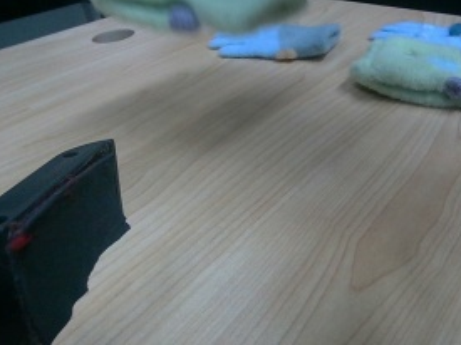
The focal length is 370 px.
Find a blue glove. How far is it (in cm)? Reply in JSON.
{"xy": [279, 41], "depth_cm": 34.7}
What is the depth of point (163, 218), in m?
0.181
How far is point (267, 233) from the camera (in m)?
0.169
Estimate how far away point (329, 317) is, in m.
0.134
